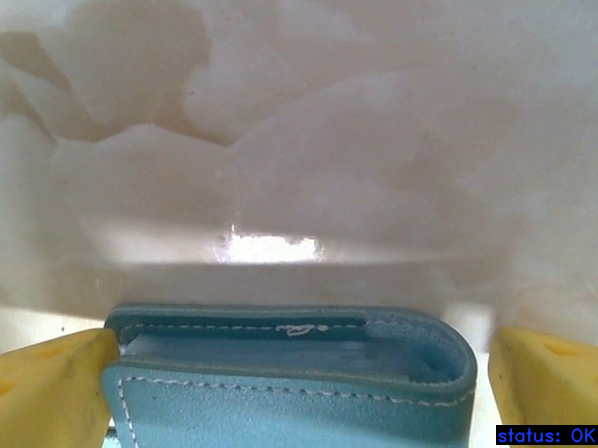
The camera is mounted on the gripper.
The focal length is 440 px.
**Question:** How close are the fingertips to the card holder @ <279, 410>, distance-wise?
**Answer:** It's 17 mm.

